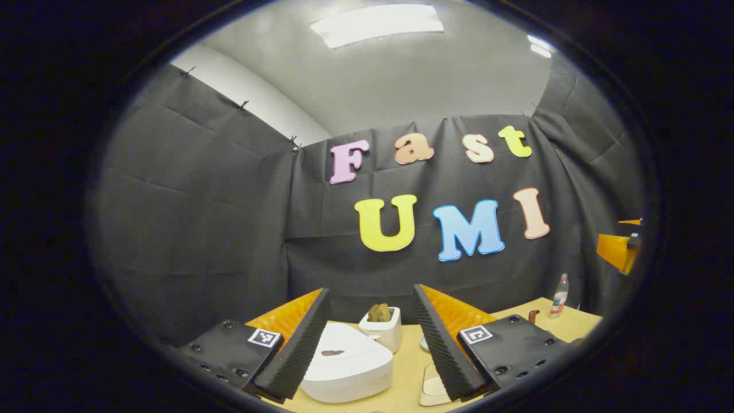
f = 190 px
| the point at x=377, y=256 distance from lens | 97.0 cm |
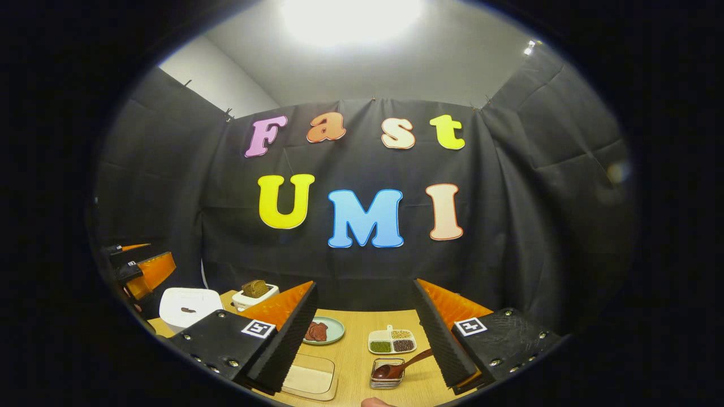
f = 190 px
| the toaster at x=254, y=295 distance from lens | 51.9 cm |
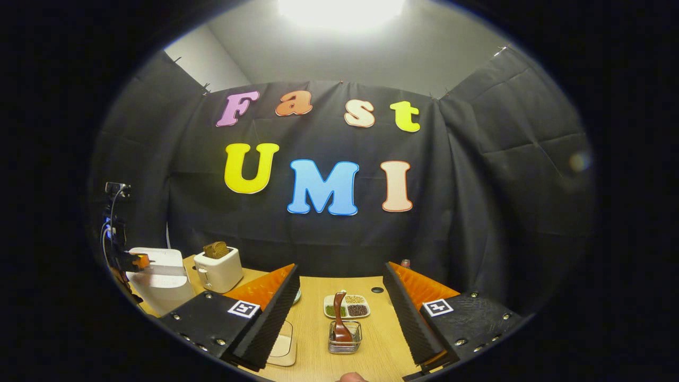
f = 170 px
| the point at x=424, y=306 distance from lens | 6.7 cm |
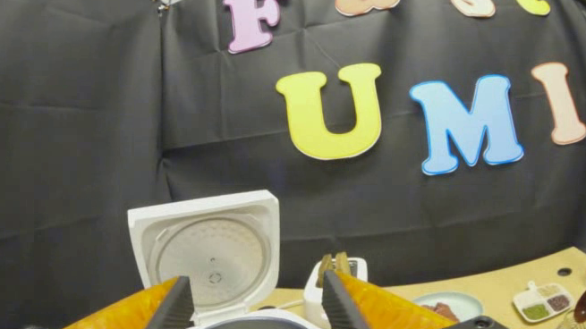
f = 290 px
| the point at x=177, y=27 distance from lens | 118.1 cm |
